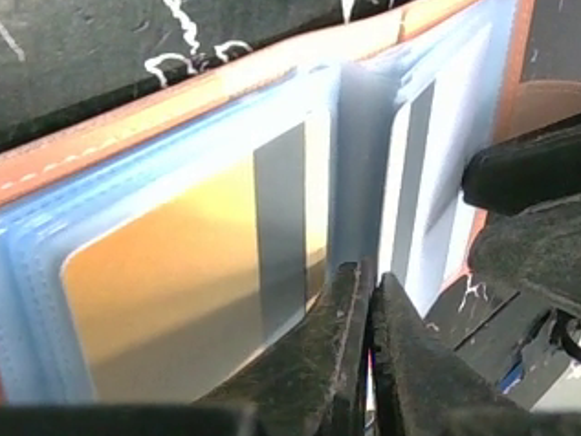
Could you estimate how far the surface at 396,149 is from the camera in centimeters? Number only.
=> 14.3
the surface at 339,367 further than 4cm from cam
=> yes
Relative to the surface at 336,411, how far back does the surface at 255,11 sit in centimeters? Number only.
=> 3.9
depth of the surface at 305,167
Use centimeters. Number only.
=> 13.5
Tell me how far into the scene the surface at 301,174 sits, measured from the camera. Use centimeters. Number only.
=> 13.5
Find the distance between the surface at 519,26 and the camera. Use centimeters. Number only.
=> 17.7
